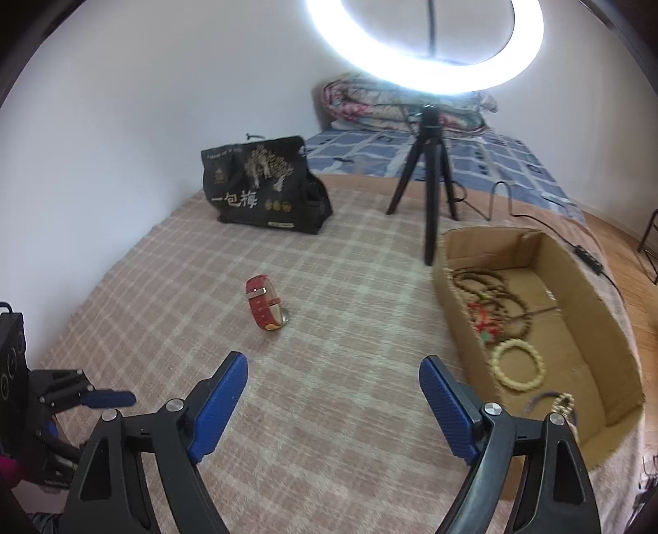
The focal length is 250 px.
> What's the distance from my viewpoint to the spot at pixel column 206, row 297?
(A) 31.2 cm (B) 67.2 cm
A
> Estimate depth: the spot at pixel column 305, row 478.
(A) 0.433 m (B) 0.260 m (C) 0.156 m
C
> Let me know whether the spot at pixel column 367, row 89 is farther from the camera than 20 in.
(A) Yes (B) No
A
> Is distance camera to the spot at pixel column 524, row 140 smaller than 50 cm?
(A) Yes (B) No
B
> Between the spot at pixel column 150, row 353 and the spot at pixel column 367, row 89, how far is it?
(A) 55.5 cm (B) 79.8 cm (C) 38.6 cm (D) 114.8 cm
D
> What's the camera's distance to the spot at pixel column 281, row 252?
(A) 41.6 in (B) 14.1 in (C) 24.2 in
B
